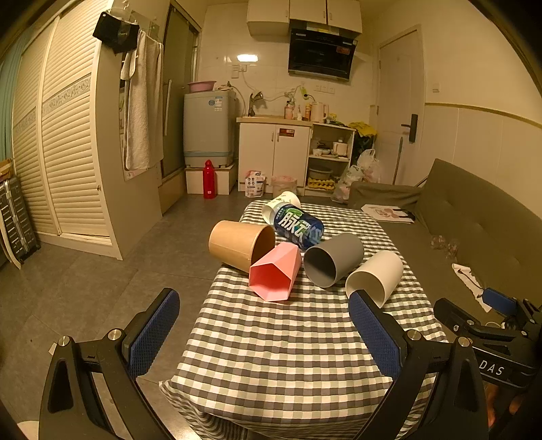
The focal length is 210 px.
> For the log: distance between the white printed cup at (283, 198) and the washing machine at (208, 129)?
1671 mm
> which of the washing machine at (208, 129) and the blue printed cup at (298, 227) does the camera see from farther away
The washing machine
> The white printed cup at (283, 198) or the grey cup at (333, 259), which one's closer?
The grey cup
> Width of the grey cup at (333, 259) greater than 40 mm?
Yes
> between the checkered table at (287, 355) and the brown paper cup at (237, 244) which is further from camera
The brown paper cup
